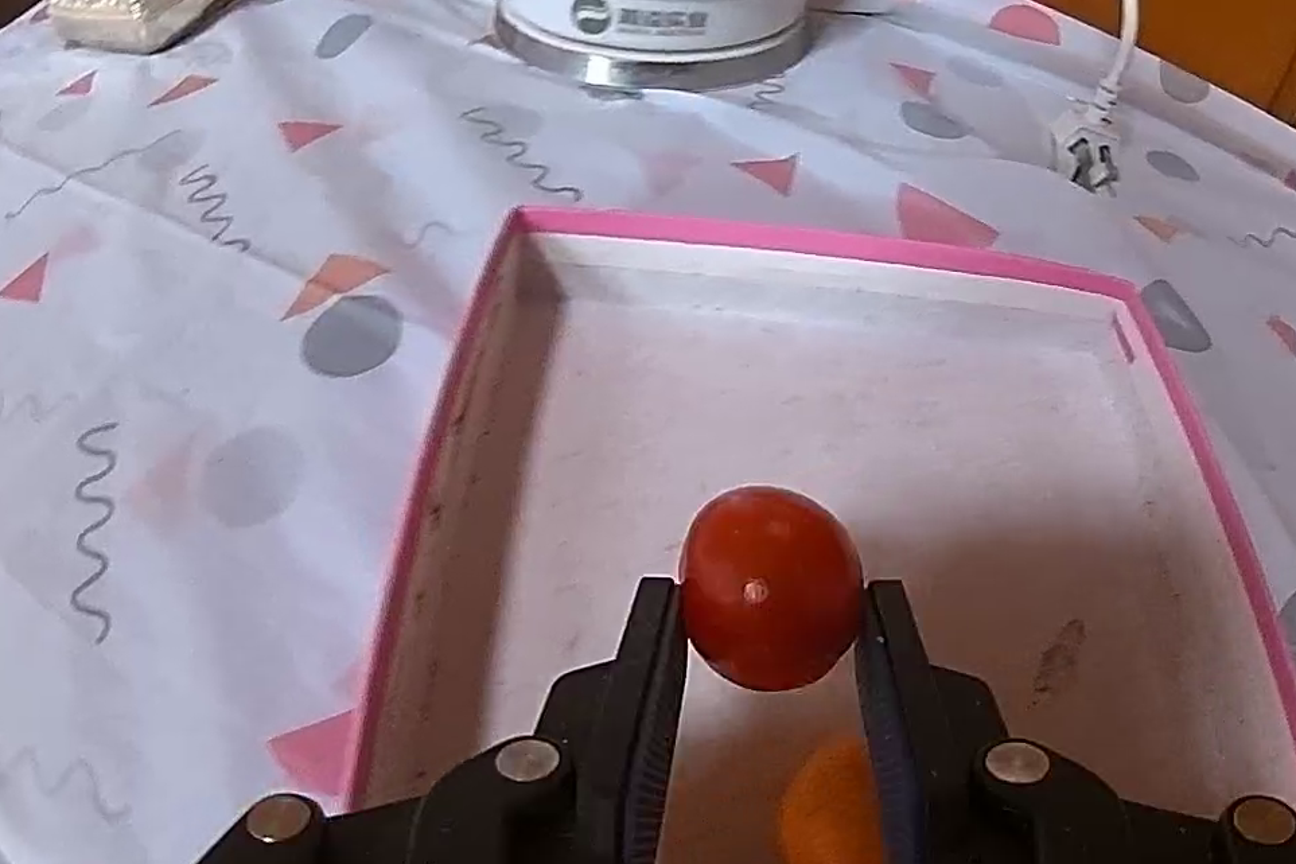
After a quarter turn clockwise of the image, which of the orange seen at (835, 833) or the small red tomato seen at (770, 587) lies closer to the right edge?
=> the small red tomato
Sweeping your gaze up the frame from its lower edge, which would you notice first, the small red tomato seen at (770, 587) or the orange seen at (835, 833)?
=> the orange
